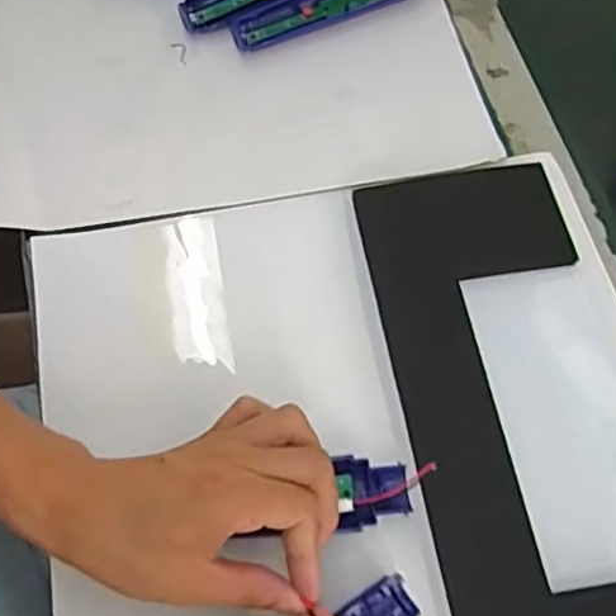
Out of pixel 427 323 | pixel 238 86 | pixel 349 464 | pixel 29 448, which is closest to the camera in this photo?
pixel 29 448

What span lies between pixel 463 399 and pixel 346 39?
0.929 ft

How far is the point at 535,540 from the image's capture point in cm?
43.2

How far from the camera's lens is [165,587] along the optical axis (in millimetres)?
349

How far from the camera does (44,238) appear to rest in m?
0.472

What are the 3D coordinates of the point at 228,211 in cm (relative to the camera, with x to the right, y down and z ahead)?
(-5.5, -6.8, 49.5)

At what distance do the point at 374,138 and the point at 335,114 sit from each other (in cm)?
3.5

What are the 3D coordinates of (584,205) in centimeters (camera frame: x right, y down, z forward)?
(19.0, -7.3, 51.7)

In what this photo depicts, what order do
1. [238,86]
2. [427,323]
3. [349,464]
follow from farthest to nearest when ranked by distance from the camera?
[238,86]
[427,323]
[349,464]

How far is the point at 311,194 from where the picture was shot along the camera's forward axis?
1.641 ft

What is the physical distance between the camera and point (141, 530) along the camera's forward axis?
0.341 meters

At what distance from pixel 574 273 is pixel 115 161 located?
31.7 centimetres

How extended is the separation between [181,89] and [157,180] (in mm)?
84

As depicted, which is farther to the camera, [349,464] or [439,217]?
[439,217]

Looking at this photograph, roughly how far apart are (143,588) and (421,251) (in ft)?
0.873

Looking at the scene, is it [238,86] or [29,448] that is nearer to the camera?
[29,448]

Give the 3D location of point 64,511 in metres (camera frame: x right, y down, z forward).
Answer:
(-0.115, 0.094, 0.347)

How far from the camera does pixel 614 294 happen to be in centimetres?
48.7

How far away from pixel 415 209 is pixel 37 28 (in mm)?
326

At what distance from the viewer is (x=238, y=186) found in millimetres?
499

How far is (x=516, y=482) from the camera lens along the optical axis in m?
0.443

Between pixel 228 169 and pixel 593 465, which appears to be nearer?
pixel 593 465

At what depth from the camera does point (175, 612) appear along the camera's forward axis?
1.513ft
